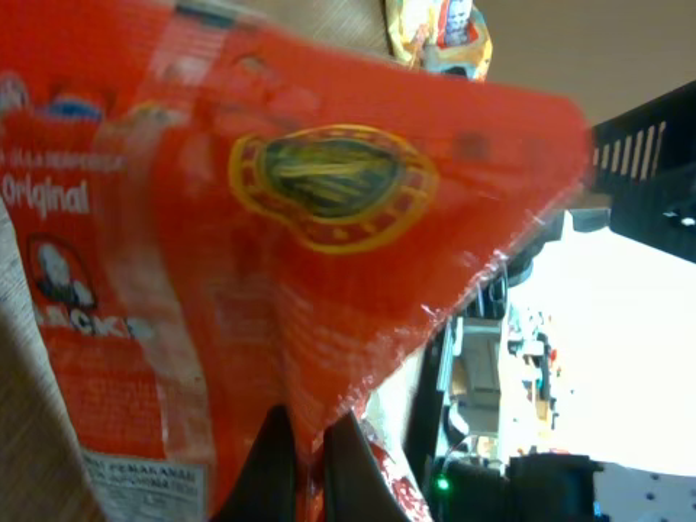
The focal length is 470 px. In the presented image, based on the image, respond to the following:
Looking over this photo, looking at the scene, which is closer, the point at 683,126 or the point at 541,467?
the point at 683,126

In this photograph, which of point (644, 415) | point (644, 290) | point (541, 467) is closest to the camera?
point (541, 467)

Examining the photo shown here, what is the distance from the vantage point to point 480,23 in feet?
1.552

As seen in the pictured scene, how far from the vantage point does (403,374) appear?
1.465 feet

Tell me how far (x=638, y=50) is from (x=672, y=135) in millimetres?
618

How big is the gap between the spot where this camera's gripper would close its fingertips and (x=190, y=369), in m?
0.031

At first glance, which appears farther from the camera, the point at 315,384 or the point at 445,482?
the point at 445,482

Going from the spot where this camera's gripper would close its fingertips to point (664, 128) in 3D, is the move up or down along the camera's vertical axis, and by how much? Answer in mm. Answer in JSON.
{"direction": "up", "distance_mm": 98}

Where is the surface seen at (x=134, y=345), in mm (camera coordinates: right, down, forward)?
(-49, 19, 103)

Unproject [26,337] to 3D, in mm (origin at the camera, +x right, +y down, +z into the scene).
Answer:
(-85, 20, 118)

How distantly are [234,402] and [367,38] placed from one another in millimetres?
346

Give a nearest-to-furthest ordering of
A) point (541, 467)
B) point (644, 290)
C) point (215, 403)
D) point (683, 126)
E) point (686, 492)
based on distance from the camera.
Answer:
point (215, 403)
point (683, 126)
point (686, 492)
point (541, 467)
point (644, 290)

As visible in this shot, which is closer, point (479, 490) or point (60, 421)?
point (60, 421)

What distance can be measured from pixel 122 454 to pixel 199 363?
0.122ft

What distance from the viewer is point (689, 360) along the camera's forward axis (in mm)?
2665

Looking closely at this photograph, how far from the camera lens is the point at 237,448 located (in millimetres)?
108

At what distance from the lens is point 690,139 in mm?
238

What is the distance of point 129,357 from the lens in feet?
0.342

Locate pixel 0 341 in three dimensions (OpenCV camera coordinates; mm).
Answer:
(-87, 20, 111)

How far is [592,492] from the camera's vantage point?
39.5 cm

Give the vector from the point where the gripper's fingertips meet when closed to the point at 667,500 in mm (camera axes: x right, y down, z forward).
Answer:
(249, 148, 275)

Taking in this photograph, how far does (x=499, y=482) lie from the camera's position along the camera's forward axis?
441mm

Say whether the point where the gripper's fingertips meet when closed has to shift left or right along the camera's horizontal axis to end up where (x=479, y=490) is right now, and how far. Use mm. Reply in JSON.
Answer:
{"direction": "right", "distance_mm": 128}

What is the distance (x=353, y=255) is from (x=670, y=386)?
3.267m

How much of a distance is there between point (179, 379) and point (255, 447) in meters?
0.039

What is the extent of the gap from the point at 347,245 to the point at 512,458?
1.461 feet

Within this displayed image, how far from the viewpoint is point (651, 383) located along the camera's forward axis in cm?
275.0
